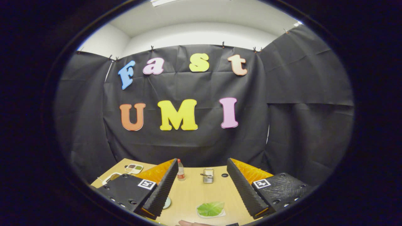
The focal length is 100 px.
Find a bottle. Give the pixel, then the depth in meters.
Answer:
(181, 170), 0.567 meters

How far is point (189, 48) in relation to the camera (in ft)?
2.783

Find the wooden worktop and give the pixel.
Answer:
[194, 191]

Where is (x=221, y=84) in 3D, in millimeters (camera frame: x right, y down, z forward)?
(163, -323, 893)

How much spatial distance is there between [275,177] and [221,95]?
891 mm

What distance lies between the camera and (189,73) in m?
0.876

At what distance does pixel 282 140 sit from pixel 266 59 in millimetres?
935

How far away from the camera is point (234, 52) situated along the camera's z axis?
2.808 ft

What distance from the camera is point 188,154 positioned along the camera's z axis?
89.6 cm

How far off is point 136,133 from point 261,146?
1288 mm

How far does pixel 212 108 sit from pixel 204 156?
0.532 meters

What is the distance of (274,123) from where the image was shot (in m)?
0.801

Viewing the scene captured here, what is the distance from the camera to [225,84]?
35.24 inches

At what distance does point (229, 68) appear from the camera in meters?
0.890

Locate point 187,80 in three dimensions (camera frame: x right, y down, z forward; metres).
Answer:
(-0.154, -0.365, 0.877)

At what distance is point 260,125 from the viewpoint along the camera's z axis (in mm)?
877

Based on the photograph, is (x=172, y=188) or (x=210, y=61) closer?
(x=172, y=188)

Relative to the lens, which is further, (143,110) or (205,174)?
(143,110)

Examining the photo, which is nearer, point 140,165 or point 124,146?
point 140,165
